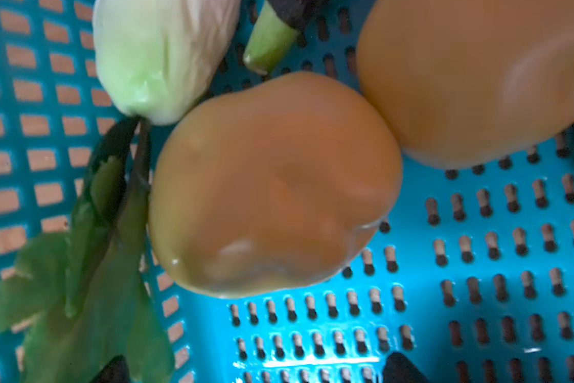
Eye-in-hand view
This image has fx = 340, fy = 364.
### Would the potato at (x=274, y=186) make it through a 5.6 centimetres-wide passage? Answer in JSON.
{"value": false}

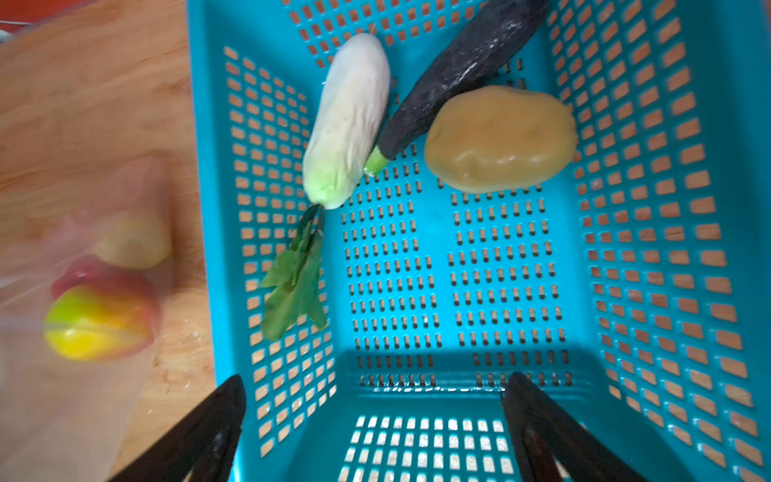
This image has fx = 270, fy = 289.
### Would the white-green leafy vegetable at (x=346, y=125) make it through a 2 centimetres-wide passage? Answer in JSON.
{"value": false}

